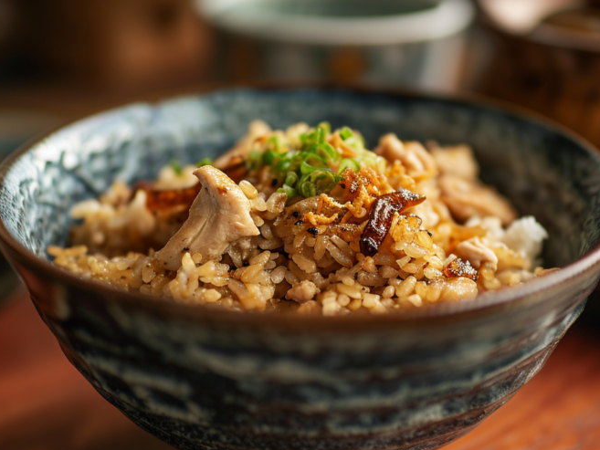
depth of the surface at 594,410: 32.1 centimeters
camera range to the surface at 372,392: 22.1 centimeters
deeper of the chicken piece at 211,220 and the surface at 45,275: the chicken piece at 211,220
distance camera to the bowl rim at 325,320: 20.7 centimeters
